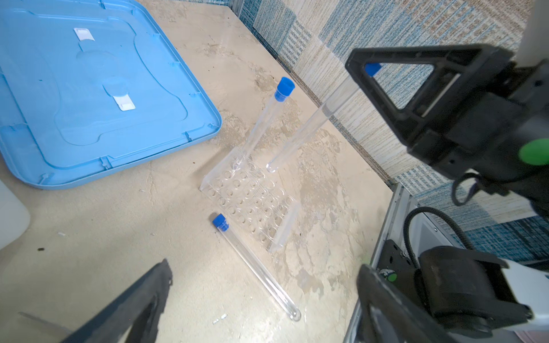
Pulling the blue lid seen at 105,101 to centre it in the picture: is the trailing edge its right or left side?
Answer:
left
Of right or left, which half of the picture lacks the blue lid?
Answer:
right
Once the picture is rotated 180 degrees, which would have the smaller top-origin y pixel value, the blue cap seen at 286,86 or the test tube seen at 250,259?
Answer:
the test tube
